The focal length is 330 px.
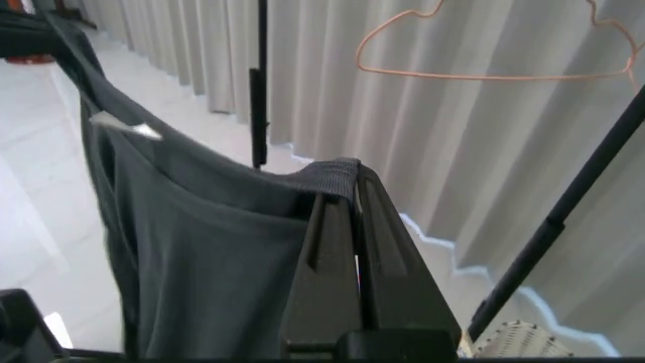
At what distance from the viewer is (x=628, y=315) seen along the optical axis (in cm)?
98.7

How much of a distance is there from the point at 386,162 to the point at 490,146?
428mm

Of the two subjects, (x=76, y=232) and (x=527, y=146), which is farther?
(x=76, y=232)

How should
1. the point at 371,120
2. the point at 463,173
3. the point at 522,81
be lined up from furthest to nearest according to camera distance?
1. the point at 371,120
2. the point at 463,173
3. the point at 522,81

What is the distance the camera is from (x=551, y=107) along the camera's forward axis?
2.969 feet

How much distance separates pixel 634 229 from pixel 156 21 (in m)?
2.71

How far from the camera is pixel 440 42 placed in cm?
107.4

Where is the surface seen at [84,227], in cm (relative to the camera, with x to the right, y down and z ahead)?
(-93.5, 18.2, 127.9)

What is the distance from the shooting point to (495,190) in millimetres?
1107

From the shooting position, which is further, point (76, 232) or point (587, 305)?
point (76, 232)

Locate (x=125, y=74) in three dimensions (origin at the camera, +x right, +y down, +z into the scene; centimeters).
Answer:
(-148.9, -82.5, 247.6)

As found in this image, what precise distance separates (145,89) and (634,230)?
2671 millimetres

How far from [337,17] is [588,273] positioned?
1.26 m

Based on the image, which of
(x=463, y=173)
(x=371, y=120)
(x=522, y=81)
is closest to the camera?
(x=522, y=81)

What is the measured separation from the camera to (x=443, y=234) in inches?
54.22

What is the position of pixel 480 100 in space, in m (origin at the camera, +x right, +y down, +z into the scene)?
(0.520, -0.263, 1.045)

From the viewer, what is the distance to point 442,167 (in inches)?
48.97

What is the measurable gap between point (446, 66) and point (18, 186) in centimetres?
185.1

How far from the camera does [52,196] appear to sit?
4.588ft

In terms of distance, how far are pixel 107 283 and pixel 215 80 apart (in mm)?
1363

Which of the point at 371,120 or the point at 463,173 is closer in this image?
the point at 463,173

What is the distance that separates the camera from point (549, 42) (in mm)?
866

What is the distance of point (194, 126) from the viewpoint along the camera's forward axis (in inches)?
78.14
